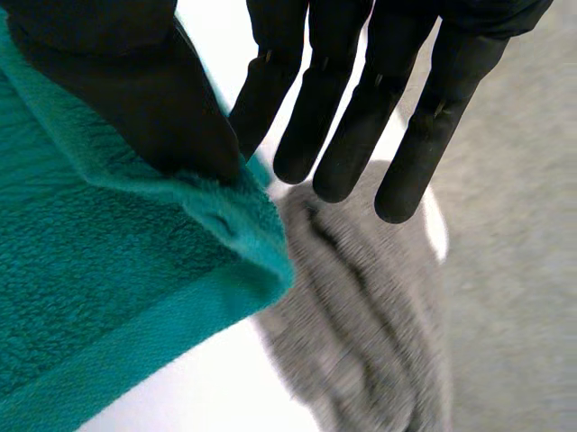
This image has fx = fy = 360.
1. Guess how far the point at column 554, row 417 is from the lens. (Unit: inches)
It's about 25.6 in away.
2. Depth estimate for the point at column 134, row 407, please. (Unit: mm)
It's roughly 148 mm from the lens.
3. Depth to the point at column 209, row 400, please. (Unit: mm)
That's 174 mm.
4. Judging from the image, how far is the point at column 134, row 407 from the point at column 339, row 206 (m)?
Close to 0.141 m.
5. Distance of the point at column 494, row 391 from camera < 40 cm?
nope
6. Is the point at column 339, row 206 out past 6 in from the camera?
yep
